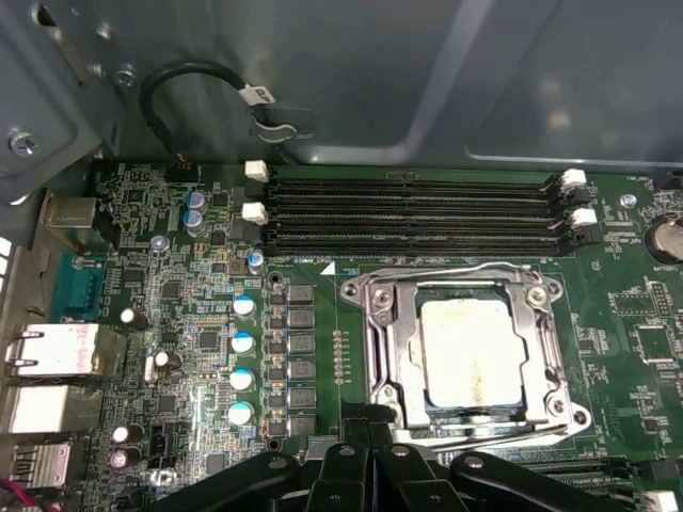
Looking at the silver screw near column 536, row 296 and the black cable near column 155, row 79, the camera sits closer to the black cable.
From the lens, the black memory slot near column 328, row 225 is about 192 mm away.
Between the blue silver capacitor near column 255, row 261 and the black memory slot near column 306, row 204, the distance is 37 mm.
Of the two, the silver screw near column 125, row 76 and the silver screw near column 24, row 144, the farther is the silver screw near column 125, row 76.
